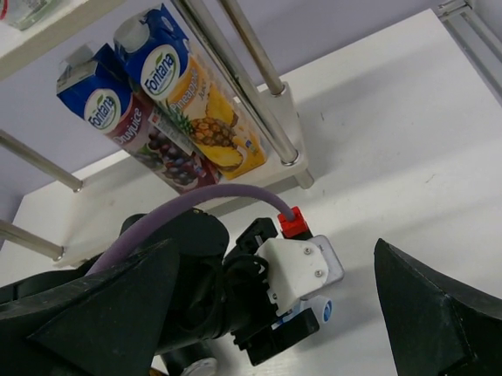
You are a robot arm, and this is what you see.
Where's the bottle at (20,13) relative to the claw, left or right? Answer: For the bottle at (20,13), it's left.
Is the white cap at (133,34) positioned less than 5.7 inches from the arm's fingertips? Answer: no
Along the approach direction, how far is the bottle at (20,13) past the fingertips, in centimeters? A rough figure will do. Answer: Around 26 centimeters forward.
